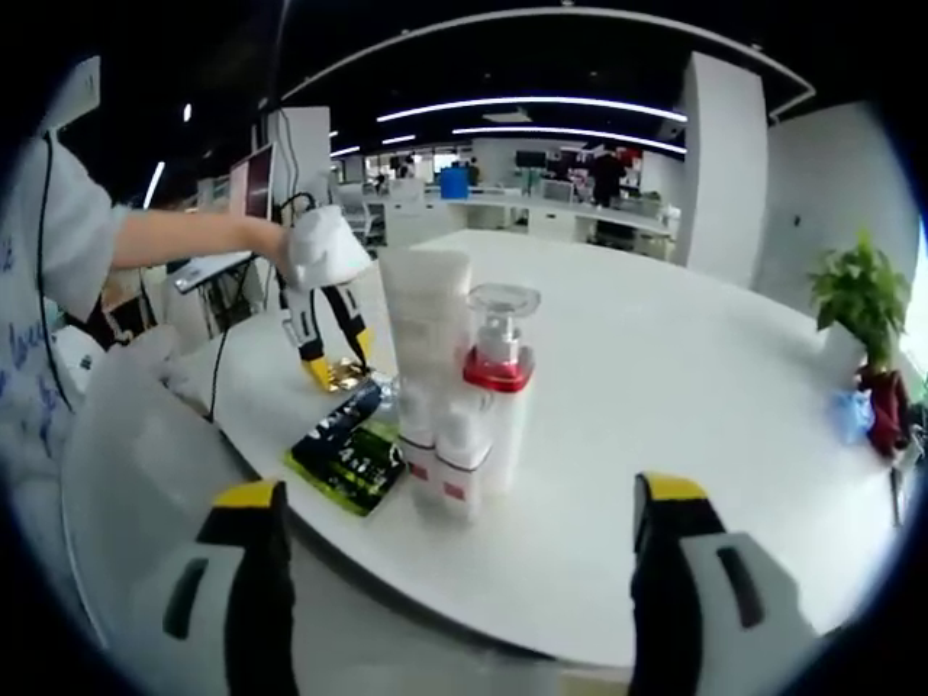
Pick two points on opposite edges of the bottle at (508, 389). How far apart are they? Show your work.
Physical size ≈ 3.2 cm
Opposite edges: (473, 387), (529, 391)
Size in the image = sqrt((529 - 473)^2 + (391 - 387)^2) = 56 px
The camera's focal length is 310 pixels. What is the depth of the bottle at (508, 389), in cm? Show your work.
Depth = focal length * physical size / size in the image = 310 * 3.2 / 56 = 17.7 cm
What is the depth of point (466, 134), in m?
4.696
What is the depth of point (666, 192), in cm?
378.0
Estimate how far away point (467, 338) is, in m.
0.172
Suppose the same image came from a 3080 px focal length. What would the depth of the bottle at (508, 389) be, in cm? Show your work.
Depth = focal length * physical size / size in the image = 3080 * 3.2 / 56 = 176.0 cm
